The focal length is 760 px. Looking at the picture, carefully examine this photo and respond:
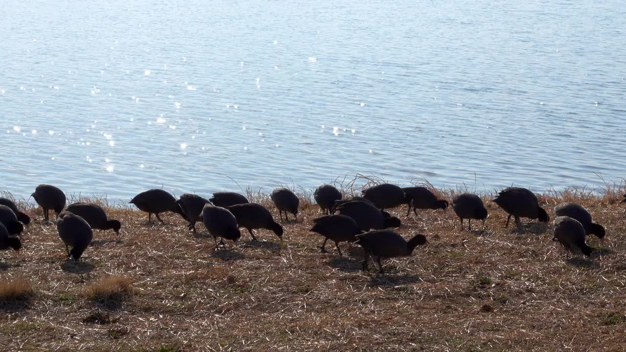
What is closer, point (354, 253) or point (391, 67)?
point (354, 253)

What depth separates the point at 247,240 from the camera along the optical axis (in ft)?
35.6

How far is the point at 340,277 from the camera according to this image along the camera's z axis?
8875 mm

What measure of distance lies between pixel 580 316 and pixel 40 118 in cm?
2586

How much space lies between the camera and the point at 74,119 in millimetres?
29719

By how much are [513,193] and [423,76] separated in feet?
89.7

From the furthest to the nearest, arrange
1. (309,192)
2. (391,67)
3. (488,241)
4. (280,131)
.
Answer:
(391,67) > (280,131) > (309,192) > (488,241)

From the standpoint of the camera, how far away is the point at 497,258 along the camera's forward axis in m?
9.64

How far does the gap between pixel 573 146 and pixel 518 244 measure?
653 inches

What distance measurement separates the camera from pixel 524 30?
176 feet

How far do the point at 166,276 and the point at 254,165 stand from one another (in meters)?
14.7

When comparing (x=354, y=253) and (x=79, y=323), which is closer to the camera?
(x=79, y=323)

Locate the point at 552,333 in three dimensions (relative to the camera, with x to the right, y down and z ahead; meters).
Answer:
(2.27, 1.49, 7.19)

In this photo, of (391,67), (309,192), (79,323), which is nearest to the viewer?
(79,323)

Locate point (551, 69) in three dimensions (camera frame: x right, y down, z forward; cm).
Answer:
(1246, -557, 3969)

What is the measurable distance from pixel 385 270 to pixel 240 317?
2316 millimetres

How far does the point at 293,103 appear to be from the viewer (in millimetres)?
32281

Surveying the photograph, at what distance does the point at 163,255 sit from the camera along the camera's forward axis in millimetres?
9648

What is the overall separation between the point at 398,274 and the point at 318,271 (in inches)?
38.1

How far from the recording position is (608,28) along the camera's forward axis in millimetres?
53375

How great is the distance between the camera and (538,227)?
11539mm

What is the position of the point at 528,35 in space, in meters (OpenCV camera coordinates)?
(14.51, -9.42, 51.12)

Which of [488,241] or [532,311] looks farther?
[488,241]
